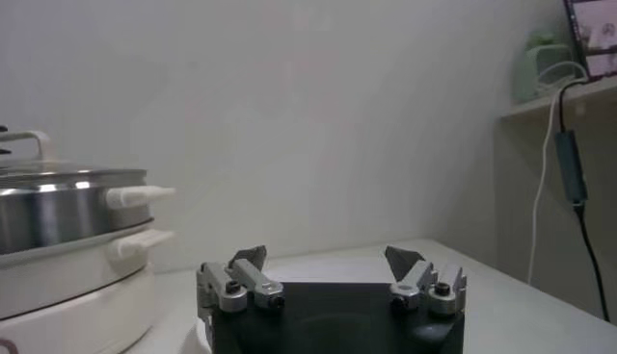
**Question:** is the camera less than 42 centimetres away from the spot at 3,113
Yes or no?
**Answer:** No

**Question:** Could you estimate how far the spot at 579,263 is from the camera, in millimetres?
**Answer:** 801 millimetres

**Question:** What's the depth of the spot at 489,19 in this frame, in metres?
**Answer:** 0.767 metres

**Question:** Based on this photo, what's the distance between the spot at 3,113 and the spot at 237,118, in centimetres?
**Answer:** 51.1 centimetres

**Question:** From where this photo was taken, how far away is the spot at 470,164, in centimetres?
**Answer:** 78.3 centimetres

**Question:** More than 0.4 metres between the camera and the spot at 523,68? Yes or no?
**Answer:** Yes

